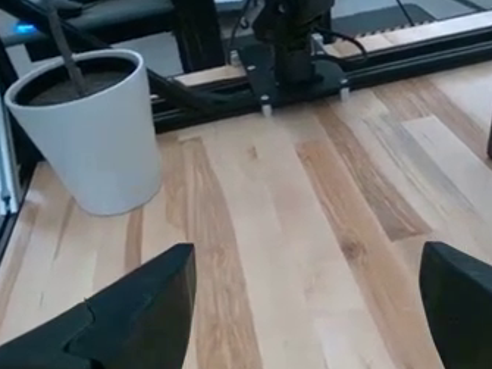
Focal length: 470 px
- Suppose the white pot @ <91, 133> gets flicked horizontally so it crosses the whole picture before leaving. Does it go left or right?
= right
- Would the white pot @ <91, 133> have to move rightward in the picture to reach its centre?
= yes
